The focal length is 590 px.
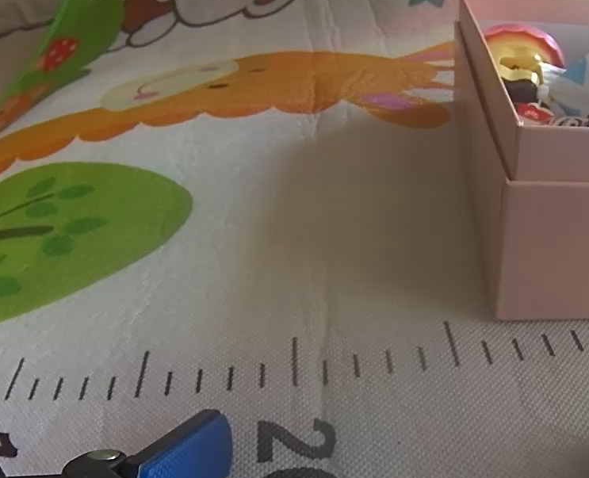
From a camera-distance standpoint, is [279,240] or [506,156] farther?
[279,240]

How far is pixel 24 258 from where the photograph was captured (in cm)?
25.3

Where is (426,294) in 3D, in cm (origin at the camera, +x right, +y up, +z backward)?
(4.5, -1.9, -19.9)

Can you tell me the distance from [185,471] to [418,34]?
0.437m

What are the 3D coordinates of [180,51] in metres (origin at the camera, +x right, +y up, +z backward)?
(-0.122, 0.190, -0.581)

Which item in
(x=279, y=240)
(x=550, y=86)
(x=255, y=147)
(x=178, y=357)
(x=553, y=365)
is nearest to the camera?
(x=553, y=365)

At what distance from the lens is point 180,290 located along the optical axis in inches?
8.64

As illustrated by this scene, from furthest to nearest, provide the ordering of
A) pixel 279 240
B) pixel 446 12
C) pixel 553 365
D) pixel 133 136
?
pixel 446 12 → pixel 133 136 → pixel 279 240 → pixel 553 365

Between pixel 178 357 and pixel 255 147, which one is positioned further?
pixel 255 147

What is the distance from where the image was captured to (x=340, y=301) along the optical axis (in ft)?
0.666

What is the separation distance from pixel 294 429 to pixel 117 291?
10.0cm

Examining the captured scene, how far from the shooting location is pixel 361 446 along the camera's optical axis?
0.498 feet

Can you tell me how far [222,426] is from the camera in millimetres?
144

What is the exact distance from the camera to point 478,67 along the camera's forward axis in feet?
0.767

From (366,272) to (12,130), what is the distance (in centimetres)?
32.0

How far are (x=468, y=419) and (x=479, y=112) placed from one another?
117 millimetres

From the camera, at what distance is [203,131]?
33.4cm

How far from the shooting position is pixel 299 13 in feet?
1.777

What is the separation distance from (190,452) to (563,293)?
0.391 ft

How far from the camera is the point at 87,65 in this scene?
0.649m

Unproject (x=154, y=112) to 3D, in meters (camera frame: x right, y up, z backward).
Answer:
(-0.092, 0.080, -0.369)

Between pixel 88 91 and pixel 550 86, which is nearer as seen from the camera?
pixel 550 86

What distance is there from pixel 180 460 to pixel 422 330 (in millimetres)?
97
